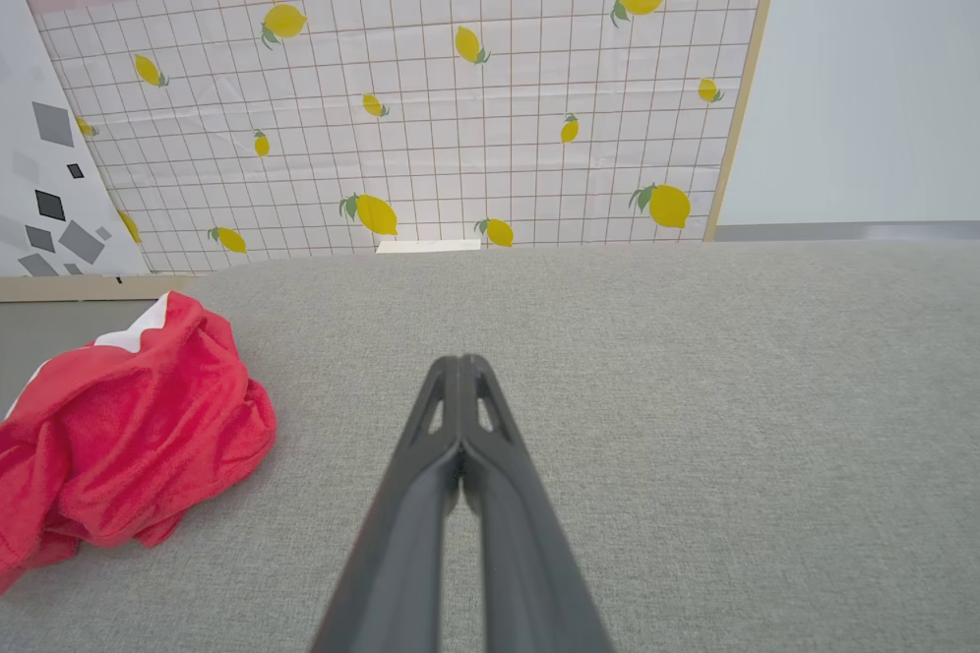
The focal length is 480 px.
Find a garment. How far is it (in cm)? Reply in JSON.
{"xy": [108, 443], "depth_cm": 23.1}
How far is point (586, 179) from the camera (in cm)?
90.8
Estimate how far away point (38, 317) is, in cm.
118.0
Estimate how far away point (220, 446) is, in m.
0.25
